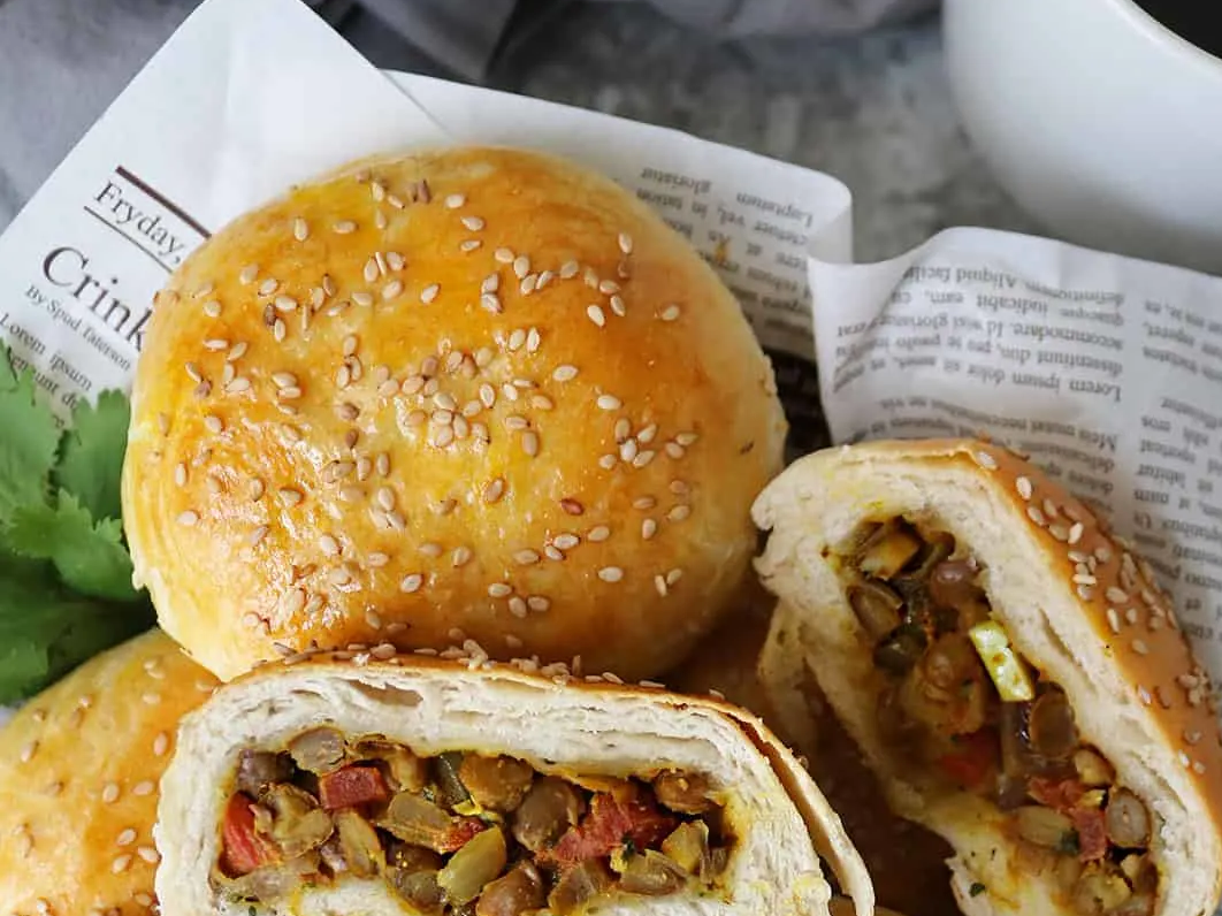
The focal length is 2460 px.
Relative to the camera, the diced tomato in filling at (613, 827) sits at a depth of 327 mm.
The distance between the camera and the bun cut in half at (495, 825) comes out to 327 mm.
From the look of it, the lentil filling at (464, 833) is 326 mm from the camera.
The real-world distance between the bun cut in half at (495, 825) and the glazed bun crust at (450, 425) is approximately 56 mm.
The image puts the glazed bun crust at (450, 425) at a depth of 337 mm.
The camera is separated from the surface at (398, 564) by 340 mm.
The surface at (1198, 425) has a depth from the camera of 370 mm.
